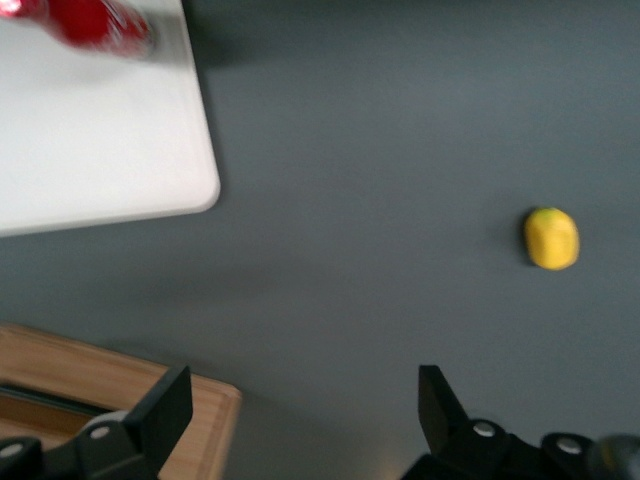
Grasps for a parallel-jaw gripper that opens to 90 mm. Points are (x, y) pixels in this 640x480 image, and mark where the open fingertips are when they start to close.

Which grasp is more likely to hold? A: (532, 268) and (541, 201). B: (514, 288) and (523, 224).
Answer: A

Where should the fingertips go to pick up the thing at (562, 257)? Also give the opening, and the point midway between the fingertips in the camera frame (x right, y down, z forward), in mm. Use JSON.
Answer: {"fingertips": [[531, 265], [563, 204]], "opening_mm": 84, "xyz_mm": [278, -6, 479]}

